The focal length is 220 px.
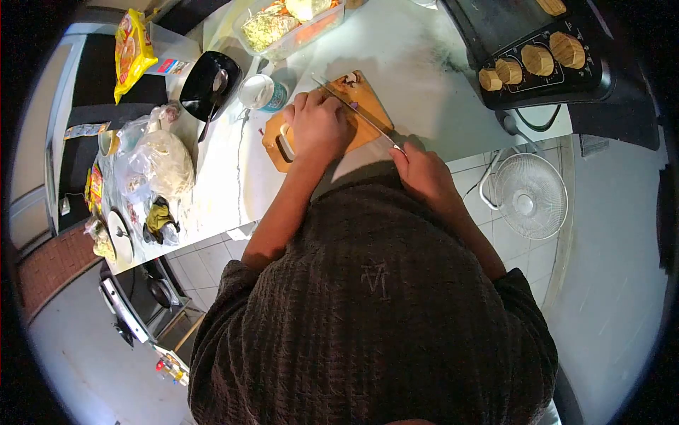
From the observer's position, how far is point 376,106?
352 millimetres

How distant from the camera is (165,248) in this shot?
55.1 cm

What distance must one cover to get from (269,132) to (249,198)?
0.488 ft

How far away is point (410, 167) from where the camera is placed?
32.2cm

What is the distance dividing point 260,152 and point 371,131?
226 mm

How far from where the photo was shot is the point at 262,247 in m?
0.324

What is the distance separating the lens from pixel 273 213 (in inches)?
12.96

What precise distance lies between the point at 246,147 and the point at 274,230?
21.4 centimetres

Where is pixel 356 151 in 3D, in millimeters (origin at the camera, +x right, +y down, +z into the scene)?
(26, -130, 403)

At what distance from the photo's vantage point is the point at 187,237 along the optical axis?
518 mm

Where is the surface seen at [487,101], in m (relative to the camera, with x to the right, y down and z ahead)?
(0.296, -0.241, 0.324)

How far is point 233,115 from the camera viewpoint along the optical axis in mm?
389

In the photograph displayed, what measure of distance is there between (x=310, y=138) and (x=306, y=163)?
3.7cm

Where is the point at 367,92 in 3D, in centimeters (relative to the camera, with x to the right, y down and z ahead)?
(4.6, -22.9, 34.4)

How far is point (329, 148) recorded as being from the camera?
30.6cm

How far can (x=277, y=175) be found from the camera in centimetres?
41.0
